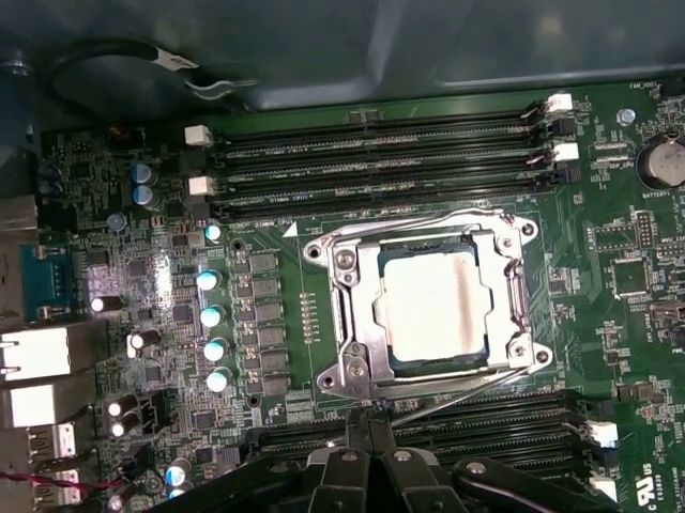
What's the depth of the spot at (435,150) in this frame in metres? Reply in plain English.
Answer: 0.186 m.
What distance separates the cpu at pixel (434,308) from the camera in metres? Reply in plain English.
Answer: Roughly 0.179 m.
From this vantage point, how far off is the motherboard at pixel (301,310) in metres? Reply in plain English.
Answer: Approximately 0.184 m.
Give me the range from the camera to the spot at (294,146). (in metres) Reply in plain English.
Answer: It's 0.185 m away.
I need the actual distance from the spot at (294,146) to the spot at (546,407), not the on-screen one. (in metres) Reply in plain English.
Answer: Somewhere around 0.158 m.
